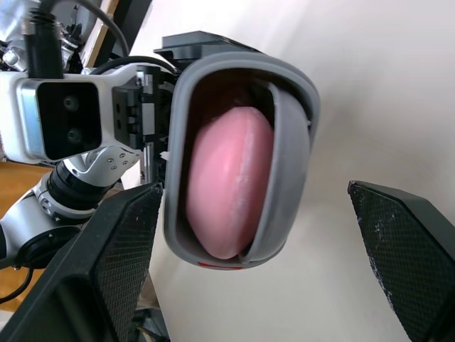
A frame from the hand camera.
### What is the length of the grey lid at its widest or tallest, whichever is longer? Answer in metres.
0.066 m

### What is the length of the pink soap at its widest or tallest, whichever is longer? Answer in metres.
0.045 m

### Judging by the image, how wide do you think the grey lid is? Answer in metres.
0.041 m

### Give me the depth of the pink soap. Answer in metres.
0.074 m

